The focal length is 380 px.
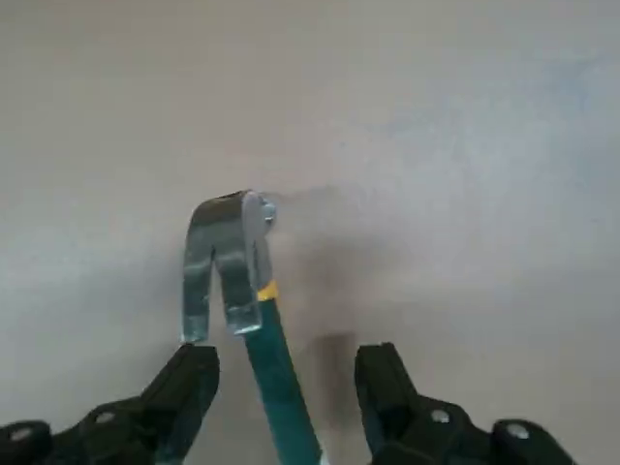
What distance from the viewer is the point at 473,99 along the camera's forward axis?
7.69 inches

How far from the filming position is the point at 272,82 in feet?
0.660

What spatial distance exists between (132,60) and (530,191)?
0.741ft

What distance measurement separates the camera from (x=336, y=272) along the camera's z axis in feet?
0.657

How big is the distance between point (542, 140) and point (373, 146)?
0.289 feet

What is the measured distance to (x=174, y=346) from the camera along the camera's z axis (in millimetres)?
205

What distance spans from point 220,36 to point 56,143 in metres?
0.109

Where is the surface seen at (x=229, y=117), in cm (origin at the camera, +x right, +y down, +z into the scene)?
(-4.5, -6.4, 20.3)

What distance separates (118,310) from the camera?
0.679 feet

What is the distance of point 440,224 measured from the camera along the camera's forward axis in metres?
0.197

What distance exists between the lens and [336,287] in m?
0.200

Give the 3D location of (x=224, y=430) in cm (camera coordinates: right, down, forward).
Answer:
(-4.9, 10.6, 20.4)

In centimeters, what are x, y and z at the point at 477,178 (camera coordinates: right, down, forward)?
(8.6, -3.0, 19.6)

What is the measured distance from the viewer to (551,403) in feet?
0.639

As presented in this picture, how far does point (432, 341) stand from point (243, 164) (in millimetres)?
138

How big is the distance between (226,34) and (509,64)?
5.95 inches

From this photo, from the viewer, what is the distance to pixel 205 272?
128 millimetres

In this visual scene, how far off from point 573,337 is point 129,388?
241 mm
